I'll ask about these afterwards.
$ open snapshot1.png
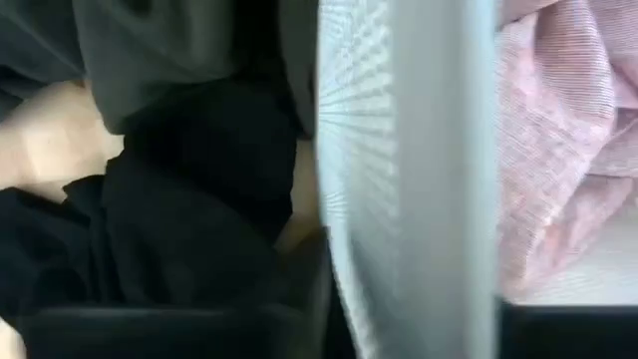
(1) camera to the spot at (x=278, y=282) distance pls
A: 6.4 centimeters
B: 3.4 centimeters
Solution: A
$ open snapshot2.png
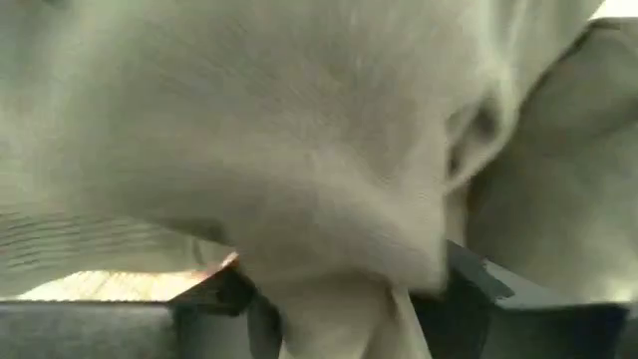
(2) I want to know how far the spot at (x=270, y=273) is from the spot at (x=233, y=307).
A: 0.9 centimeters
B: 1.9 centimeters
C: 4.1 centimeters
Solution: B
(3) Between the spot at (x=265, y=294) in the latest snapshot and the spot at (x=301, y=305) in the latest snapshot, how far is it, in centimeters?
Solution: 1.3 centimeters.
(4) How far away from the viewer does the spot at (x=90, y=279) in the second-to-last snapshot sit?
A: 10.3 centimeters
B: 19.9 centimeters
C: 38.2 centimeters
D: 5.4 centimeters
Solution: B
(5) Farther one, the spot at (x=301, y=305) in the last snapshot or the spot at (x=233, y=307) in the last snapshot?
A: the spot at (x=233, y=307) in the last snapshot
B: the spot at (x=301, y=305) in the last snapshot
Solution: B
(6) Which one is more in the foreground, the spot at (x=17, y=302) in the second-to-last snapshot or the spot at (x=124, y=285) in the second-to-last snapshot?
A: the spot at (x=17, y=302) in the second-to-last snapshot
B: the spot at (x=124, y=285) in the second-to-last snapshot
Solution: B
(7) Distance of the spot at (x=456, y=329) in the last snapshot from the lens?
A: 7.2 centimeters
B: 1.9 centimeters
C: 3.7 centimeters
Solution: A
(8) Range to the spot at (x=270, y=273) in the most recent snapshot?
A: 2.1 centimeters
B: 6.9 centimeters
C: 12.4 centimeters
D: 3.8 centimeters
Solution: B
